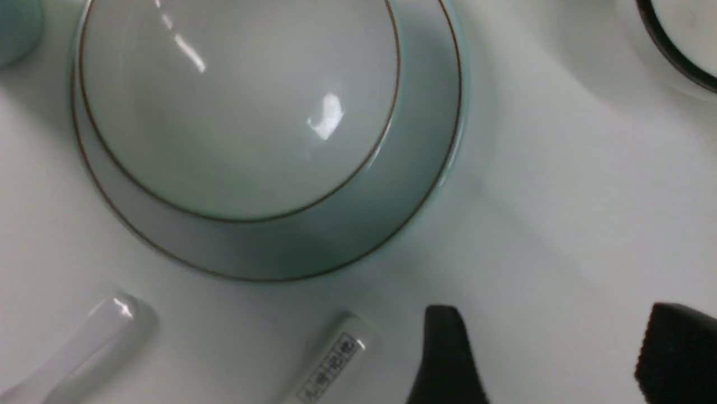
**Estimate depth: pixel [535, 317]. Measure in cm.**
26.5 cm

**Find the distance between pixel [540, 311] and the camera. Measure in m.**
0.264 m

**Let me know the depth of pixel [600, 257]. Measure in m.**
0.263 m

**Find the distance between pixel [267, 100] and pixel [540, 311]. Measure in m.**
0.175 m

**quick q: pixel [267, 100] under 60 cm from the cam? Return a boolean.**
true

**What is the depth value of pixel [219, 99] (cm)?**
24.7 cm

